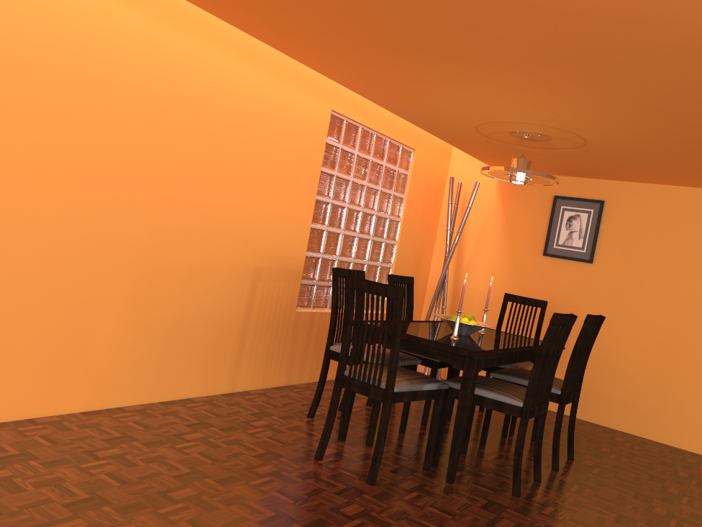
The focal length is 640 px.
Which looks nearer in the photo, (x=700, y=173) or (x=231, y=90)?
(x=231, y=90)

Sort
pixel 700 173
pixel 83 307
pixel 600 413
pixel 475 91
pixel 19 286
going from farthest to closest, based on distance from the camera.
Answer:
pixel 600 413
pixel 700 173
pixel 475 91
pixel 83 307
pixel 19 286

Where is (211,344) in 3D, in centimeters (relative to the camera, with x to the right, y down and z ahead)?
(-74, 43, 337)

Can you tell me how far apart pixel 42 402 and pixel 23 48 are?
1.39 metres

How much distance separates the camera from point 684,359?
13.8ft

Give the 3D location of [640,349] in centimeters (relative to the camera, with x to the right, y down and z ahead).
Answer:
(198, 59, 435)

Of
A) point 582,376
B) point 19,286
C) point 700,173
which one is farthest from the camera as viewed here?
point 700,173

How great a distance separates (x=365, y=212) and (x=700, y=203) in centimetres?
222

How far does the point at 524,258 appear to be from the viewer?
485 centimetres

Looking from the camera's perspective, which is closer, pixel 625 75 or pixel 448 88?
pixel 625 75

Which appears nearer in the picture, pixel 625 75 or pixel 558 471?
pixel 625 75

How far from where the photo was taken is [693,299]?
4195mm

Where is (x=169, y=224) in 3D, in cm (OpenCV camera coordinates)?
(-86, -18, 302)

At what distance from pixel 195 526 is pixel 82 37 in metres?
1.88

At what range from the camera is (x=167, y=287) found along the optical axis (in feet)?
10.1

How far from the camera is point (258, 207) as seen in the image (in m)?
3.49

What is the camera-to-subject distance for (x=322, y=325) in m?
4.16

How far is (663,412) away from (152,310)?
132 inches

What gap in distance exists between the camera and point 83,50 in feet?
8.32

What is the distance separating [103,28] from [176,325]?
1.38 meters

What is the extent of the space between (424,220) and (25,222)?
10.5 feet

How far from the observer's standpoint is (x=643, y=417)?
4.30m

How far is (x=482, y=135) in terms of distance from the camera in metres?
3.82
